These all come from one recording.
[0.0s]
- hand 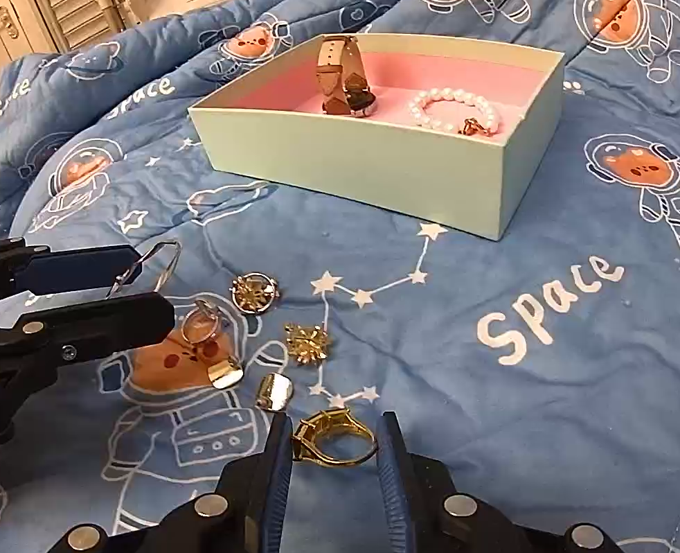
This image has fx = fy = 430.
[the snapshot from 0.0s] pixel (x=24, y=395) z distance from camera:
9 centimeters
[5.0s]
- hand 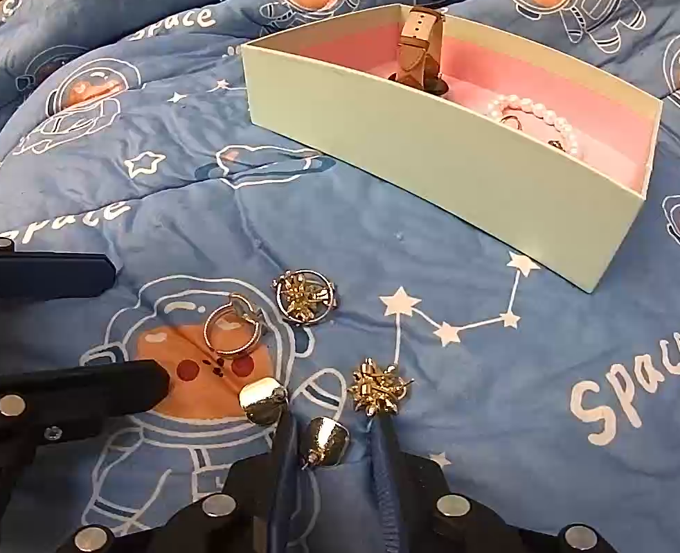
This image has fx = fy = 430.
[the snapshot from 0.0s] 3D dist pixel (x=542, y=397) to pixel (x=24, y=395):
16 centimeters
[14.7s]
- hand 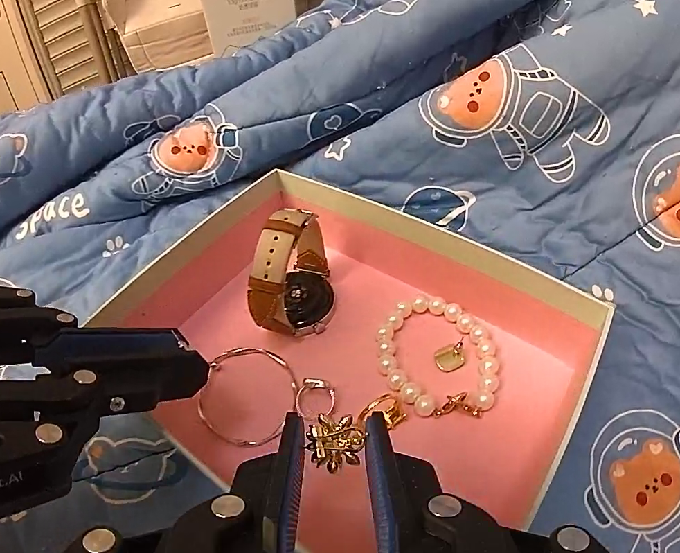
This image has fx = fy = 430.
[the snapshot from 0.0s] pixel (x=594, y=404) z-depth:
12 centimeters
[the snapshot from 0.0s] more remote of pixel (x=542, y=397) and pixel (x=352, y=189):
pixel (x=352, y=189)
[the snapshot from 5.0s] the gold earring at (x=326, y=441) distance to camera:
11 centimeters
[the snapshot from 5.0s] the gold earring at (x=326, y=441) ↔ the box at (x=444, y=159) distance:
11 centimeters
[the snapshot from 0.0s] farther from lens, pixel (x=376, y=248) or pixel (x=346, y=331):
pixel (x=376, y=248)
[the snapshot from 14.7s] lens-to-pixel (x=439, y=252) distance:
21 centimeters
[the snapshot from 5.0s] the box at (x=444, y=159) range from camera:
16 centimeters
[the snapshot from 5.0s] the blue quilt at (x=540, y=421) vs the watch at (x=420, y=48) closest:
the blue quilt
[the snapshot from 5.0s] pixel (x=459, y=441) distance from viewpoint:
11 centimeters
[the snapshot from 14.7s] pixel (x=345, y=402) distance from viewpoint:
19 centimeters
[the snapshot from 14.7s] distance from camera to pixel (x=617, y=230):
22 centimeters
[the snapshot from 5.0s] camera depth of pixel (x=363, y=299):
15 centimeters
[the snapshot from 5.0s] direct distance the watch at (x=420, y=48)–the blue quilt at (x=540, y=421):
20 centimeters
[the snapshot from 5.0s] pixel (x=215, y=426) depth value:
11 centimeters
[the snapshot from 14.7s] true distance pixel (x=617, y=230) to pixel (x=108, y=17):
120 centimeters
